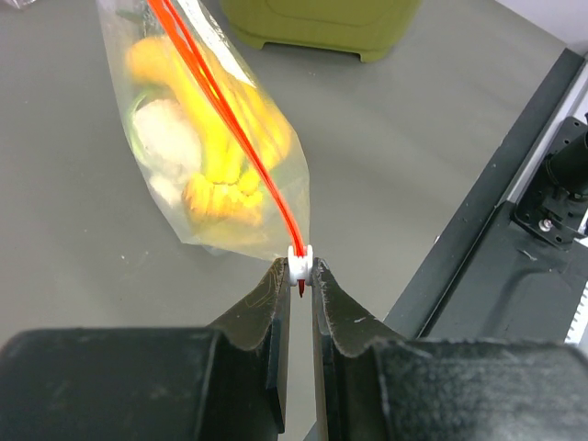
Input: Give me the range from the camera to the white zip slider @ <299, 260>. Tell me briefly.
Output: From the lens, the white zip slider @ <299, 260> is about 5.4 in away.
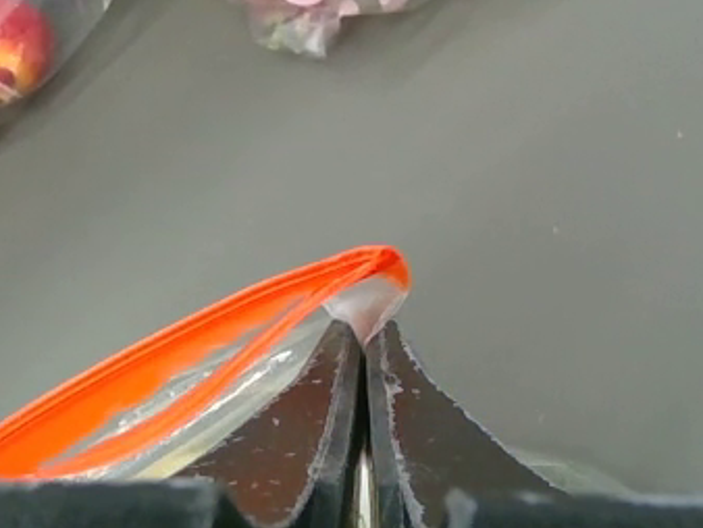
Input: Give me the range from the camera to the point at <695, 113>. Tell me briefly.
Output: From the lens, the point at <695, 113> is about 16.6 in away.
